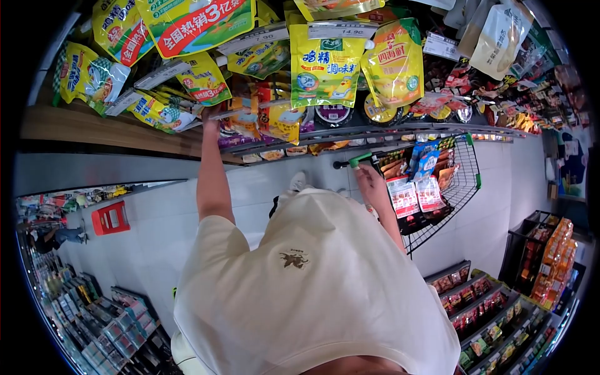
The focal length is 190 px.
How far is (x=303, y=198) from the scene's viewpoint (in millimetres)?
440

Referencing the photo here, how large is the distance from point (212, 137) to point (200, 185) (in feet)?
0.52

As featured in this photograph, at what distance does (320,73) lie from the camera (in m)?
0.30

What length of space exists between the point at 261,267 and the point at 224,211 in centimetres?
25.4

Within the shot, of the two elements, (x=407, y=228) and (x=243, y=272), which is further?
(x=407, y=228)

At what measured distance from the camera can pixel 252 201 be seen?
65.74 inches

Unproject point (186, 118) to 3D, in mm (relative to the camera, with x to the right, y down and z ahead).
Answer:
(-296, -180, 376)

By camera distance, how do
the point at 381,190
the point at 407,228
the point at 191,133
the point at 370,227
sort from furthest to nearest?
the point at 407,228, the point at 191,133, the point at 381,190, the point at 370,227

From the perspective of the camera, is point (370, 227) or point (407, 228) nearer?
point (370, 227)

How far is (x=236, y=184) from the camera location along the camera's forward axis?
1.66 m

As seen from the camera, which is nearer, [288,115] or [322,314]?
[322,314]

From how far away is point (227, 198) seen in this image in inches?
17.91

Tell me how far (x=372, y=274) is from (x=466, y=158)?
1281 mm

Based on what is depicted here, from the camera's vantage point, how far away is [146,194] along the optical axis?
5.550ft

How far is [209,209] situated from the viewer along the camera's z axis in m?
0.41

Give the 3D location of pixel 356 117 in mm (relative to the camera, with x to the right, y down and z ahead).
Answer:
(246, -376, 902)

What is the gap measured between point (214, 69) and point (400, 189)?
1.01 m

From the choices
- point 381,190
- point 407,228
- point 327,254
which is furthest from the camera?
point 407,228

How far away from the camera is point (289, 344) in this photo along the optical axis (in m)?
0.13

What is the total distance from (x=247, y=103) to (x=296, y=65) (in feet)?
0.89

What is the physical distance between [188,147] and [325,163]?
47.04 inches

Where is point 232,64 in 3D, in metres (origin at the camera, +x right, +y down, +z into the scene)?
(-0.148, -0.250, 0.294)

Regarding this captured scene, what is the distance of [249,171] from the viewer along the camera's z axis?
1623mm
